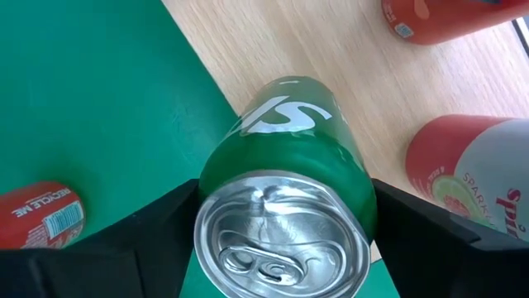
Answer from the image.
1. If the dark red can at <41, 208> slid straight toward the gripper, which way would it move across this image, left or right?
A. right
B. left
A.
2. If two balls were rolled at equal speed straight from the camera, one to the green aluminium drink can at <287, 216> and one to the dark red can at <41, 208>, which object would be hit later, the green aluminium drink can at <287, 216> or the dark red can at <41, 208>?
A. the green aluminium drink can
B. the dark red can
B.
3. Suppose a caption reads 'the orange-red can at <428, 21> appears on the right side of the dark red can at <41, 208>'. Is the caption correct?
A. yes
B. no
A.
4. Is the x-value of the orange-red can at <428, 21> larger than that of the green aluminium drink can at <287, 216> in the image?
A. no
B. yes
B.
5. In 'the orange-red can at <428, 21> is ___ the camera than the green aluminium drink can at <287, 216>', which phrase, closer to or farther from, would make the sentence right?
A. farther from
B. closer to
A.
